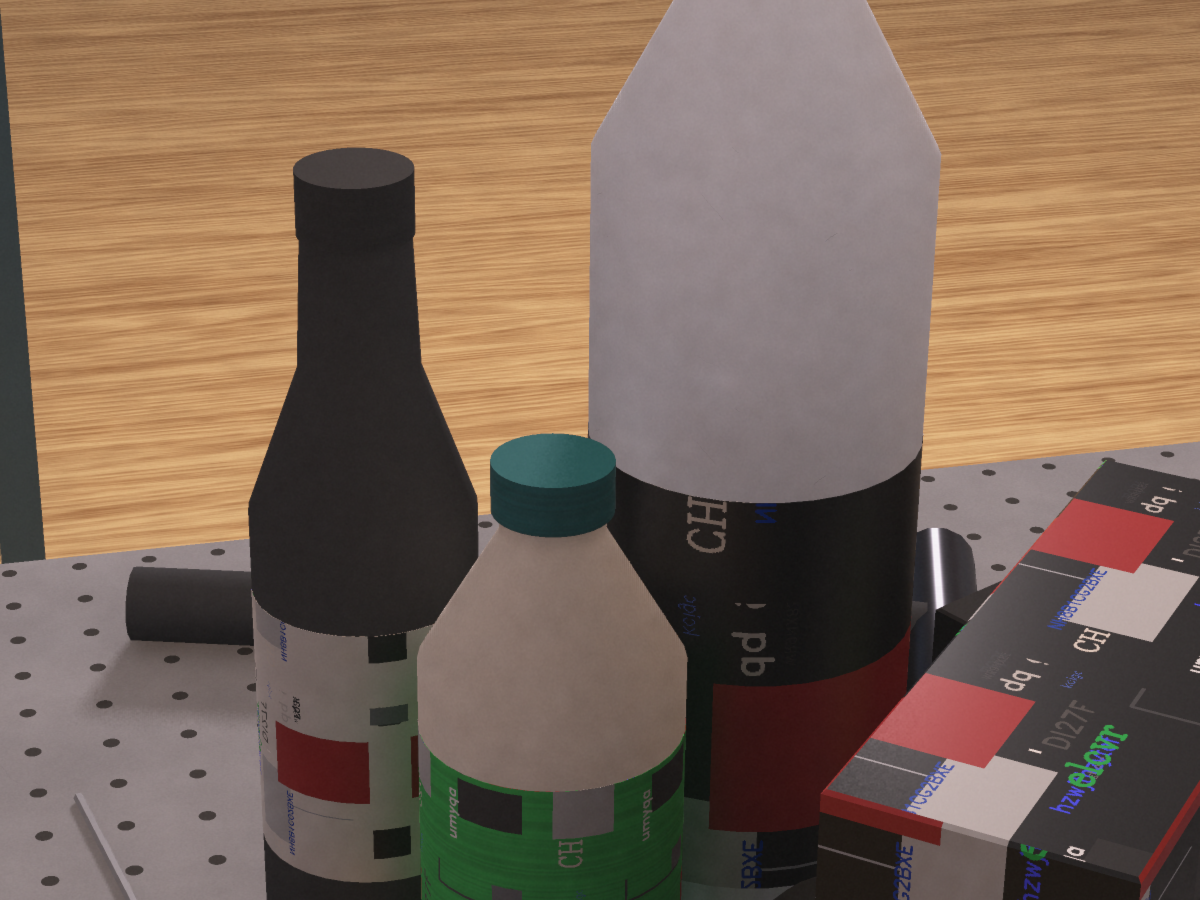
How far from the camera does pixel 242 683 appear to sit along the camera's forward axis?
936 mm

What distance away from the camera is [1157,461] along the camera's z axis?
109.5 centimetres

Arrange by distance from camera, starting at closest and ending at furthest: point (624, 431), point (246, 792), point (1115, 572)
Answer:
point (1115, 572) < point (624, 431) < point (246, 792)

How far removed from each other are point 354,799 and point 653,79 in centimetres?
20.6

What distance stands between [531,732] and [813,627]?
92 millimetres

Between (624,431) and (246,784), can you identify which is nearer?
(624,431)

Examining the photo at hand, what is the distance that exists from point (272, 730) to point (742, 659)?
0.127 meters

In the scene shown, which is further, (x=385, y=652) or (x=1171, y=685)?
(x=385, y=652)

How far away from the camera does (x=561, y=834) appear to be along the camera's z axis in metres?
0.688

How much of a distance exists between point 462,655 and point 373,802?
0.280 feet

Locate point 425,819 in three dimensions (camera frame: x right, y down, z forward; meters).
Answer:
(-0.043, 0.092, 0.711)

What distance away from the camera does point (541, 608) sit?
677 mm

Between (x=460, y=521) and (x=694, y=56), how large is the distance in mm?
136

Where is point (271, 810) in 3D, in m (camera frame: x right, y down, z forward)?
(-0.089, 0.097, 0.771)

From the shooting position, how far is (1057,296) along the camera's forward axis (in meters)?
3.300

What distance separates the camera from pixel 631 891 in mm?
703

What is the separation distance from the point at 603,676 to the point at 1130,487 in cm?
13.7

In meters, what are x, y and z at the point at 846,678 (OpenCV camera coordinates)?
(0.064, 0.059, 0.743)

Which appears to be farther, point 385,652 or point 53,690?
point 53,690

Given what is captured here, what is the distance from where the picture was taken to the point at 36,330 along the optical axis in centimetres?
318.0

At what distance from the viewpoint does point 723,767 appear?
0.747 meters

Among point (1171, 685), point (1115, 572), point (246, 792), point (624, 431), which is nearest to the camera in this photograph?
point (1171, 685)

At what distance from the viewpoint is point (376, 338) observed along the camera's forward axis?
713mm
